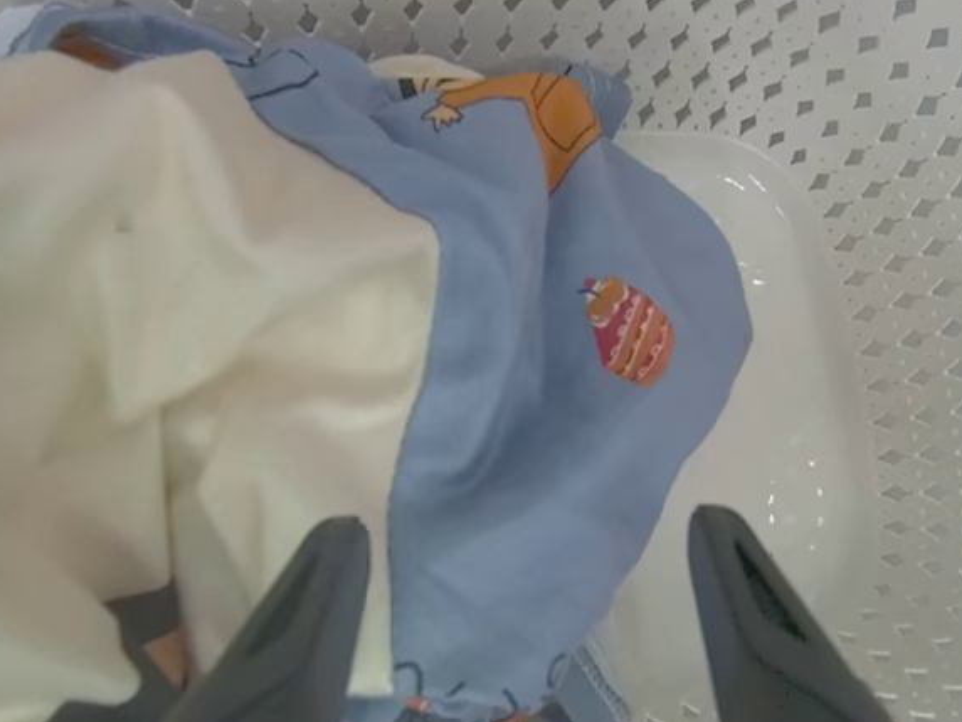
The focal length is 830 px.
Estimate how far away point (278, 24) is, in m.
0.175
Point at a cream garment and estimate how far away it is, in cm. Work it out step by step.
Location: (73, 310)
Edge pixels: (71, 61), (71, 699)
Size in the image = 699 - 61 = 638 px
Actual size ≈ 8.7 cm
Distance from the camera = focal length · actual size / size in the image = 830 · 8.7 / 638 = 11.3 cm
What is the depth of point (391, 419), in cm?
12.8
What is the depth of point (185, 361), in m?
0.113
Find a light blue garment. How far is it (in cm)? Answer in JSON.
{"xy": [550, 445], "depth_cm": 13.5}
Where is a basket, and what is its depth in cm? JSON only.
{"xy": [925, 2], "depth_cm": 19.7}
